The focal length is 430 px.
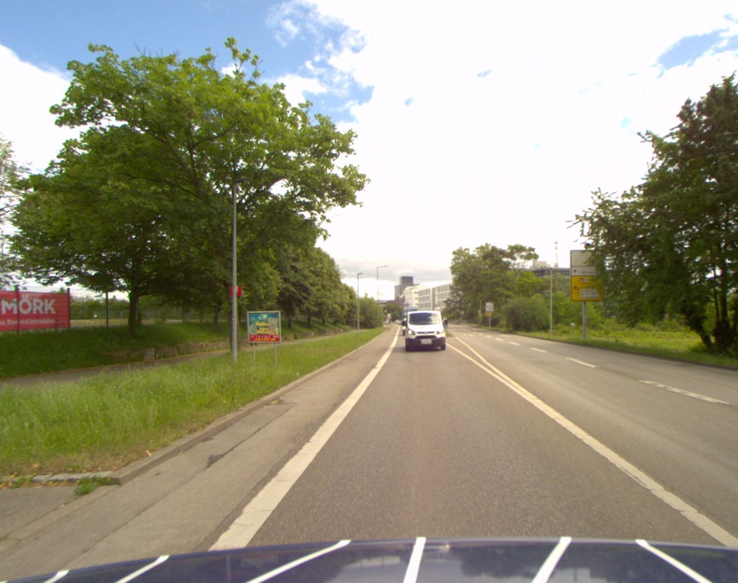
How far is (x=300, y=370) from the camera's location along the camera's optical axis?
13283 millimetres

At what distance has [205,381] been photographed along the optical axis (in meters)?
9.53

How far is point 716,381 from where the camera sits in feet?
32.6

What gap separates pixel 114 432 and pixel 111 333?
19.2 metres

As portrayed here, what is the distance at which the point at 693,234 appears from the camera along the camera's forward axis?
58.0 ft

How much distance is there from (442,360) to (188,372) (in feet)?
29.0

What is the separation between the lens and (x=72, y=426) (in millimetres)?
6426

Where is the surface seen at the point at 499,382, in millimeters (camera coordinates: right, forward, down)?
(3326, 10224, 2282)

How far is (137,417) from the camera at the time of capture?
647cm

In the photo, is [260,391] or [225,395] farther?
[260,391]

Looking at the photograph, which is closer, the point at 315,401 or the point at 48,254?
the point at 315,401

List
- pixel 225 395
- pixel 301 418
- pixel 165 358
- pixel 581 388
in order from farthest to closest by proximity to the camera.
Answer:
1. pixel 165 358
2. pixel 581 388
3. pixel 225 395
4. pixel 301 418

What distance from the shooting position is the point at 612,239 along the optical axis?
23.1 metres

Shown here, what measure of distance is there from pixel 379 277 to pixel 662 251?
5321 centimetres

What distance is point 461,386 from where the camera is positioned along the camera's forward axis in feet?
32.5

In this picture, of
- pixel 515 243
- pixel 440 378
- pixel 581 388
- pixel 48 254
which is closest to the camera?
pixel 581 388

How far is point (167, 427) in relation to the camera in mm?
6411

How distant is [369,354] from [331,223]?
7.29m

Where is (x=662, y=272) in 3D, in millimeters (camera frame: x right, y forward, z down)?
(14984, 20104, -990)

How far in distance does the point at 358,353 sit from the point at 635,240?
16133 millimetres

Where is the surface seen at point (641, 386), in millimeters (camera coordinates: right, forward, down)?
(6607, 9416, 2280)

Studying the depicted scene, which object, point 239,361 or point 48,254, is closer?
point 239,361

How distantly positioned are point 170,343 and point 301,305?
1831 centimetres
